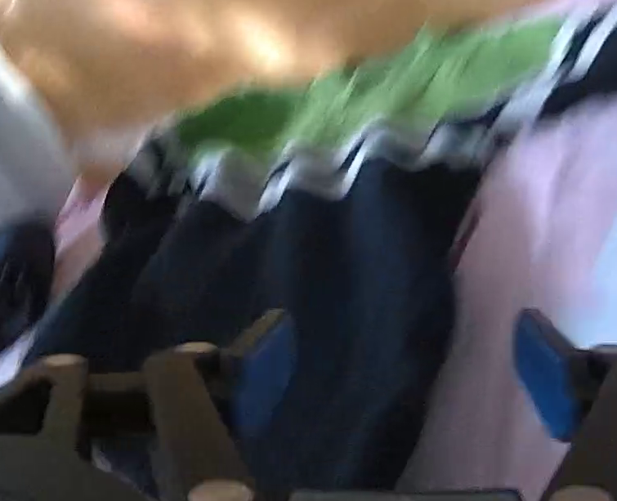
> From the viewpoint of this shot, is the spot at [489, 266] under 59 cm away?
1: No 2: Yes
2
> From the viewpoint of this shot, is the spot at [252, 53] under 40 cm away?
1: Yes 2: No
2
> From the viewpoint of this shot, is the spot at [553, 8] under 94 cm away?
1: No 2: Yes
2
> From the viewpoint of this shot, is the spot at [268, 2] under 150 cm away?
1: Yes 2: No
1
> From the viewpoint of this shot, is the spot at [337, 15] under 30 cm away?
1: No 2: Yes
1
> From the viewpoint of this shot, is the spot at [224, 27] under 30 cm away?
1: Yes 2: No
2
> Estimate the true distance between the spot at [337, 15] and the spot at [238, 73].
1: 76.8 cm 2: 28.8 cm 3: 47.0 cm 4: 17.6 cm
4
